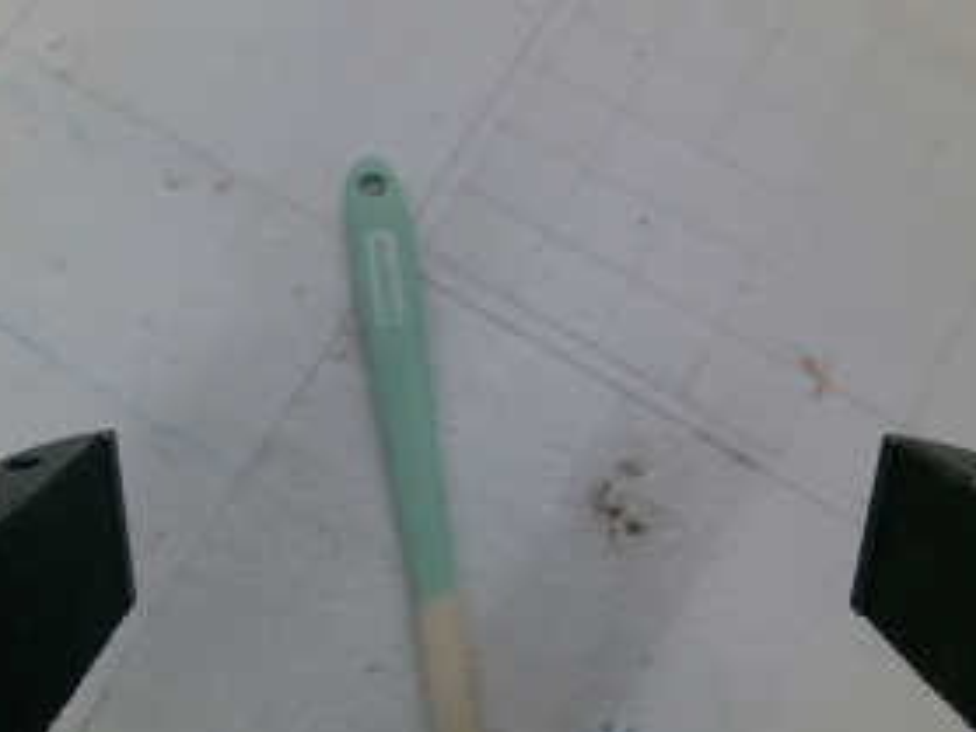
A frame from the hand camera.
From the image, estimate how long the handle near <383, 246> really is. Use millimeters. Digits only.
109

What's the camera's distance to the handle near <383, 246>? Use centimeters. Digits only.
18.8

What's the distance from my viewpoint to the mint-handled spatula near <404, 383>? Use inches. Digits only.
7.1

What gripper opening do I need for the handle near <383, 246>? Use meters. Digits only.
0.013

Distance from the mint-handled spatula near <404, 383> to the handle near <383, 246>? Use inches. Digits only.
1.4

